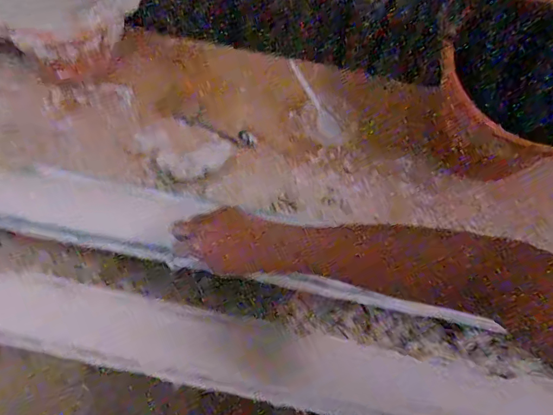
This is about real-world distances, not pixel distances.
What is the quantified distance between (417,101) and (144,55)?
20.08 inches

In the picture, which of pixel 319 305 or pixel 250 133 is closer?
pixel 319 305

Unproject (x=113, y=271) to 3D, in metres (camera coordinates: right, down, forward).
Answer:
(-0.249, 0.097, 0.657)

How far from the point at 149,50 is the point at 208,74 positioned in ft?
0.386

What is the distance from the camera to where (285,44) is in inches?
31.47

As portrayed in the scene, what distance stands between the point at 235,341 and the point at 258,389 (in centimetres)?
7.3

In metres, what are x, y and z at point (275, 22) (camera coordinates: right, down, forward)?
(-0.002, -0.338, 0.788)

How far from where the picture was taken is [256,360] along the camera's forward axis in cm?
62.9

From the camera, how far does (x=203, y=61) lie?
0.839m

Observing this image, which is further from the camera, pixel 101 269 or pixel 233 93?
pixel 233 93

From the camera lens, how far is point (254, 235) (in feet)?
2.261

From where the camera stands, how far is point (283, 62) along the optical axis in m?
0.812

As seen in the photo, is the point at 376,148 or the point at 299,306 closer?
the point at 299,306

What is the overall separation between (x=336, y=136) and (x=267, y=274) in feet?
0.982

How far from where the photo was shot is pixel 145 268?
65.0 centimetres

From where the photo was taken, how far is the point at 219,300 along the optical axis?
64.8cm

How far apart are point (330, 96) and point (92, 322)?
55.1 centimetres

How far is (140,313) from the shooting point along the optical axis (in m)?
0.622

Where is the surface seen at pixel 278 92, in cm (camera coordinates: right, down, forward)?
(0.4, -22.0, 82.3)

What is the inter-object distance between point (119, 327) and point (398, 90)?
1.898 ft

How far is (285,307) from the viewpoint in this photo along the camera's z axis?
0.665 metres
